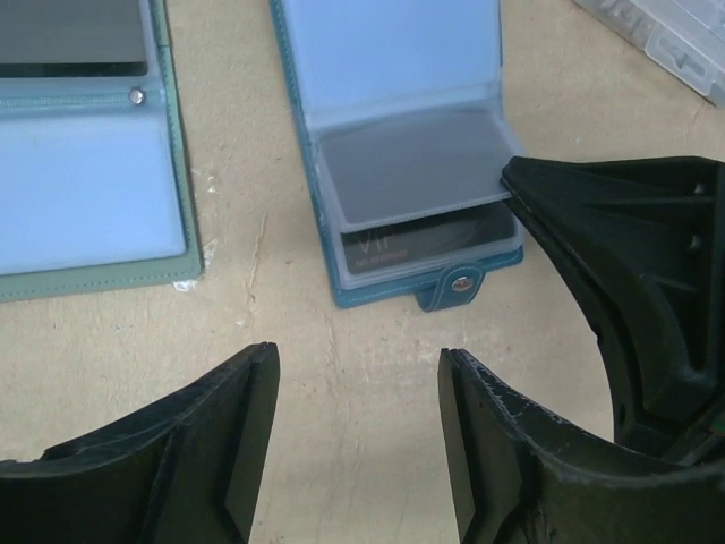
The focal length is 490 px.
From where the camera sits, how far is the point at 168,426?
8.3 centimetres

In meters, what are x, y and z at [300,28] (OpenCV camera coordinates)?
(-0.026, -0.102, 0.206)

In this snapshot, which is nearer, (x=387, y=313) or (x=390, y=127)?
(x=390, y=127)

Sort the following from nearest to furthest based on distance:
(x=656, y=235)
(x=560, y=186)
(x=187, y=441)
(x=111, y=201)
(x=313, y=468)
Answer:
(x=187, y=441)
(x=656, y=235)
(x=560, y=186)
(x=111, y=201)
(x=313, y=468)

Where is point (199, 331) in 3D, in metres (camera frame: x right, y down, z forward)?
(-0.078, 0.029, 0.239)

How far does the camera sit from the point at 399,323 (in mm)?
258

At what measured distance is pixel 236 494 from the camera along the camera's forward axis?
107 millimetres

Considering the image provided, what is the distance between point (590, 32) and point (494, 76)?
69mm

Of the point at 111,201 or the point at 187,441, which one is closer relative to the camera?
the point at 187,441

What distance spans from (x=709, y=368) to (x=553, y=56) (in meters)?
0.19

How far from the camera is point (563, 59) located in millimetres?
249

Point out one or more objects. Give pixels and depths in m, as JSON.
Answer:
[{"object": "pale green holder", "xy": [54, 193], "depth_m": 0.208}]

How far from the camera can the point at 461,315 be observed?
26.4 cm

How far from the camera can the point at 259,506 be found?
26.1 cm

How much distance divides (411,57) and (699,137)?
0.595 ft

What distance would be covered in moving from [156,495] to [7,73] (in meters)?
0.20

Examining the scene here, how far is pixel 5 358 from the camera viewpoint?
225 millimetres

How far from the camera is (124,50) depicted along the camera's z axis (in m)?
0.20
